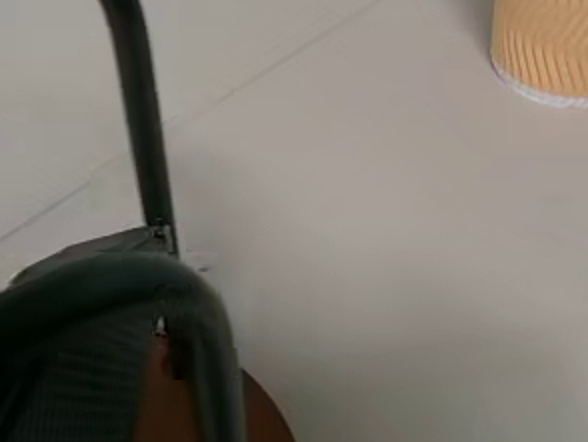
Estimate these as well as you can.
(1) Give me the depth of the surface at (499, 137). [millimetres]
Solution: 291mm
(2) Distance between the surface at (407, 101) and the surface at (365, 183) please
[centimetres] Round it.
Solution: 5cm
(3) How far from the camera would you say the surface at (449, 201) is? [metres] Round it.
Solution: 0.27m
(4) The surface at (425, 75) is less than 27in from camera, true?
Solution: yes
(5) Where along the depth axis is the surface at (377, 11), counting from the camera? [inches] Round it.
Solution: 14in
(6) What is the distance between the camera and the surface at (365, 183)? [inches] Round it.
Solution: 11in
